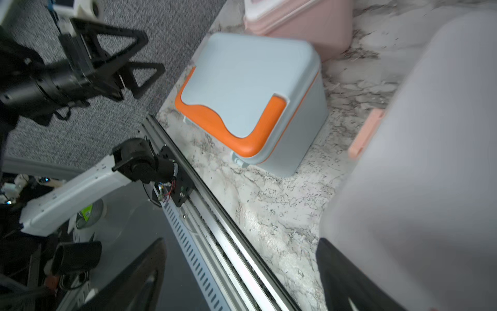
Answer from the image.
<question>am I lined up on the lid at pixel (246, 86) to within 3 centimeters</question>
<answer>no</answer>
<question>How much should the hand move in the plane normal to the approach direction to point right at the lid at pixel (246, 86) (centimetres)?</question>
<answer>0.3 centimeters to the right, 5.5 centimeters up</answer>
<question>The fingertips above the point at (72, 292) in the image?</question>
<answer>yes</answer>
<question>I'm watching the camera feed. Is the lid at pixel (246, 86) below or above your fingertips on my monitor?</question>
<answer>above</answer>
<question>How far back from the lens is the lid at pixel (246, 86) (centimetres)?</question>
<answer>23.6 centimeters</answer>
